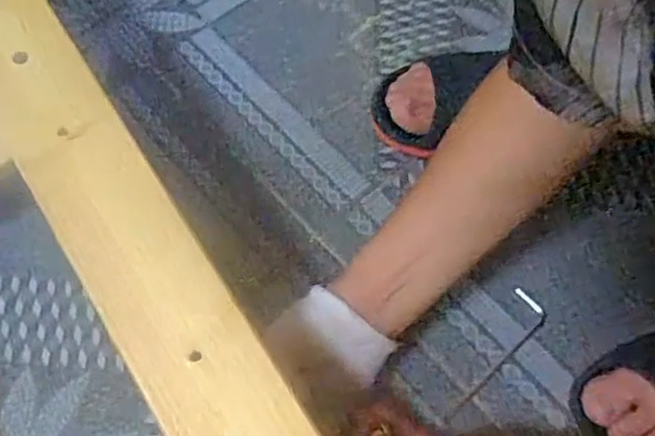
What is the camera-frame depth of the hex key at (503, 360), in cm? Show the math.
Edge pixels: (520, 287), (446, 423)
Real size parallel to the image plane ~ 11.9 cm
Apparent size = sqrt((520 - 446)**2 + (423 - 287)**2) = 155 px
Focal length ~ 650 px
Distance from the camera = focal length * real size / apparent size = 650 * 11.9 / 155 = 49.9 cm
